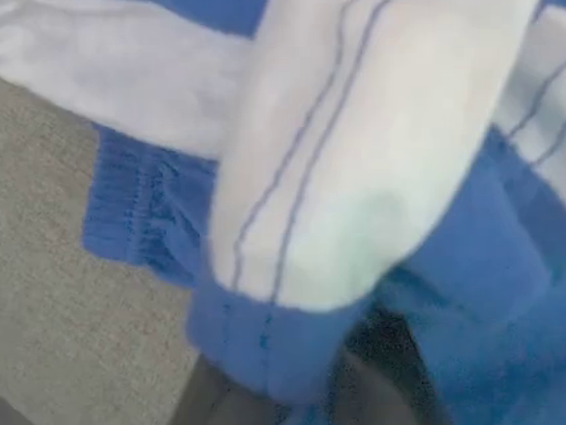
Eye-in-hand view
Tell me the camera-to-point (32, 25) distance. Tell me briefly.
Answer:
11.8 cm.
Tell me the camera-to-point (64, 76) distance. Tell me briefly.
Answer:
12.0 cm.
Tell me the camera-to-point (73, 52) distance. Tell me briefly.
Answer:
11.8 cm.
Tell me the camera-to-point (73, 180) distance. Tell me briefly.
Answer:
18.5 cm.
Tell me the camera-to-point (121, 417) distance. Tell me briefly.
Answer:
20.0 cm.
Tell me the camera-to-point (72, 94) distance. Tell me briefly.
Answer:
12.2 cm.
